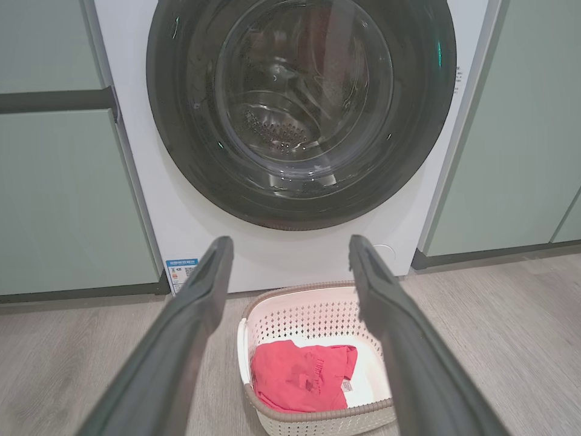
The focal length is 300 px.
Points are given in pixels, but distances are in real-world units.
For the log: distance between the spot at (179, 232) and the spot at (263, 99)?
about 12.0 in

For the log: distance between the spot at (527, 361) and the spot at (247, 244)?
about 25.3 in

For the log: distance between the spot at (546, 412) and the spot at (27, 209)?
about 40.1 in

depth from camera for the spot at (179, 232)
about 23.8 in

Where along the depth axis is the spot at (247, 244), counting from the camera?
about 25.5 in

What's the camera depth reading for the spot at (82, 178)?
about 20.5 in

